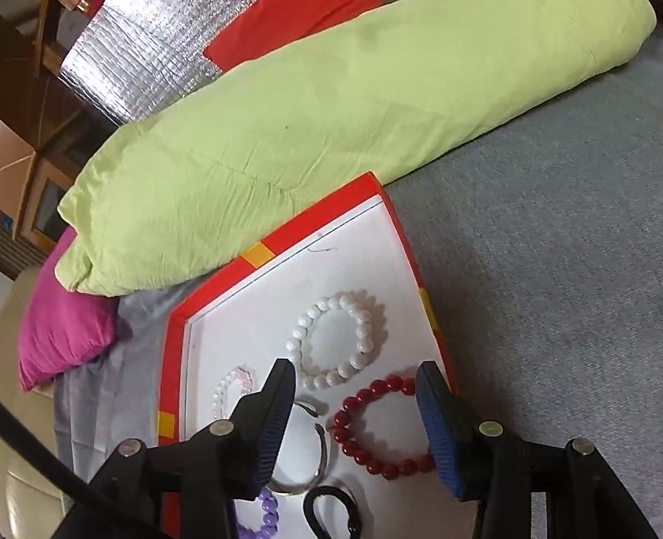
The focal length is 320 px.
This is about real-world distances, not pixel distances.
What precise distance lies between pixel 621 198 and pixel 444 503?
0.197 metres

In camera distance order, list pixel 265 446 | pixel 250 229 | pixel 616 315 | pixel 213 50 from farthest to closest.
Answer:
pixel 213 50
pixel 250 229
pixel 616 315
pixel 265 446

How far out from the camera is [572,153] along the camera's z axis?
0.166m

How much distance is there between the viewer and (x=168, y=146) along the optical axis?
282mm

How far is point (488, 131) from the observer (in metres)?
0.217

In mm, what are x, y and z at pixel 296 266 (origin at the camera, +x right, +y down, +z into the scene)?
(-29, -2, 264)

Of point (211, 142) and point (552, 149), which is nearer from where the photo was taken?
point (552, 149)

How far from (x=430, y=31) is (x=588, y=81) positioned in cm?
15.2

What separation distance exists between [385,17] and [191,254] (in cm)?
31.6

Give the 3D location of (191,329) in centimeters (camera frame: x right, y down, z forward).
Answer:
(-15.9, 6.6, 33.5)

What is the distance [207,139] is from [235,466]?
275 millimetres

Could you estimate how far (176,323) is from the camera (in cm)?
32.7

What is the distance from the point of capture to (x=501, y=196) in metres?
0.188

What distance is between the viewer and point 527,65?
0.550 ft

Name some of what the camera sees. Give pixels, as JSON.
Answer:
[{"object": "dark red bead bracelet", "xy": [381, 430]}]

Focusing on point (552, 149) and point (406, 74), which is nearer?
point (552, 149)

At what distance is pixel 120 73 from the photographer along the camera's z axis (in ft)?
2.068

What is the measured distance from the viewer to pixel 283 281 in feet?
0.874
